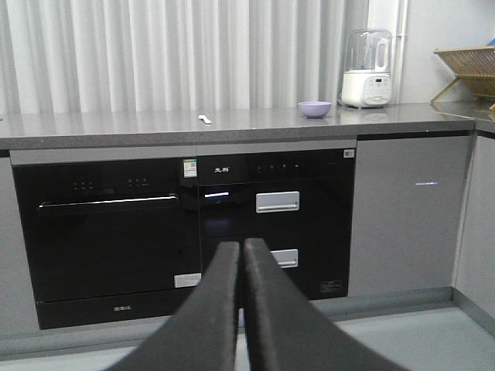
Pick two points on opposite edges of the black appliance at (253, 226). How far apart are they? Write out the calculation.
True size ≈ 57.8 cm
Edge pixels: (200, 229), (350, 222)
Apparent size = sqrt((350 - 200)^2 + (229 - 222)^2) = 150 px
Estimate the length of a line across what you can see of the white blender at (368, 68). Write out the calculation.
True size ≈ 20.7 cm
Edge pixels: (345, 68), (389, 68)
Apparent size = 389 - 345 = 44 px
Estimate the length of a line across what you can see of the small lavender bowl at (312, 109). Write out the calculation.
True size ≈ 11.0 cm
Edge pixels: (300, 109), (329, 109)
Apparent size = 329 - 300 = 29 px
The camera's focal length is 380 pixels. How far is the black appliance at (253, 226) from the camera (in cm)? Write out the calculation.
Depth = focal length * true size / apparent size = 380 * 57.8 / 150 = 146.4 cm
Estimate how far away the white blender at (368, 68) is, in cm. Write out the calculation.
Depth = focal length * true size / apparent size = 380 * 20.7 / 44 = 178.8 cm
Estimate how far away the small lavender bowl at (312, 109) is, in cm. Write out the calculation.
Depth = focal length * true size / apparent size = 380 * 11.0 / 29 = 144.1 cm
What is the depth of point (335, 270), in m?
1.53
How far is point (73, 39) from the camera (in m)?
1.75
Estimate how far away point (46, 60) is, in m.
1.77
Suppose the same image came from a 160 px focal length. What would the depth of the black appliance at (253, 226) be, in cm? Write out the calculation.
Depth = focal length * true size / apparent size = 160 * 57.8 / 150 = 61.7 cm
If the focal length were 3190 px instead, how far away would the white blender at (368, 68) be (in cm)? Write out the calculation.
Depth = focal length * true size / apparent size = 3190 * 20.7 / 44 = 1500.8 cm
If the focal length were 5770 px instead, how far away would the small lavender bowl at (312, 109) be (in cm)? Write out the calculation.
Depth = focal length * true size / apparent size = 5770 * 11.0 / 29 = 2188.6 cm
